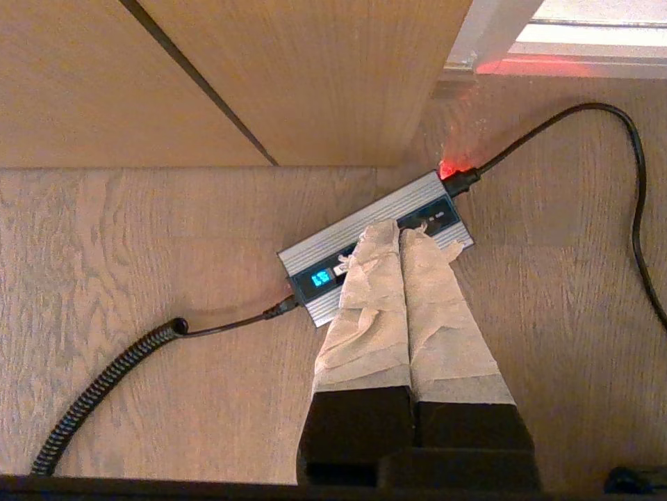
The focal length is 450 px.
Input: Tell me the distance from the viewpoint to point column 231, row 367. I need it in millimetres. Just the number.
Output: 600
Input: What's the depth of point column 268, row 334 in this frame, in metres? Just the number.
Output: 0.598
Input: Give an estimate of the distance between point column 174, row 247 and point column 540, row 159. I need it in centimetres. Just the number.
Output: 49.7
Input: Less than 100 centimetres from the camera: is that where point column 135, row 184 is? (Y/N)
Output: Y
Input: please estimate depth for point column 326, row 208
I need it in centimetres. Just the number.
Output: 59.6
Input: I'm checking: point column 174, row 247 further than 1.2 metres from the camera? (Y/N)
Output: N
